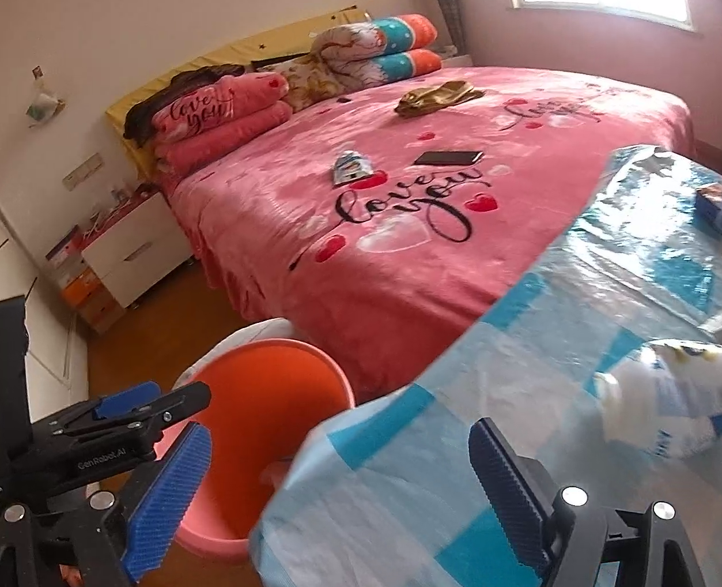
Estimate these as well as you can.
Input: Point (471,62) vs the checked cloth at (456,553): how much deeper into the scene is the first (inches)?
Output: Approx. 86.2 inches
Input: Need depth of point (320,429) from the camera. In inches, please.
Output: Approx. 8.5 inches
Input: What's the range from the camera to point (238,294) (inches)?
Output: Approx. 37.4 inches
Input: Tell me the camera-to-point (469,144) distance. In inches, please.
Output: Approx. 28.0 inches
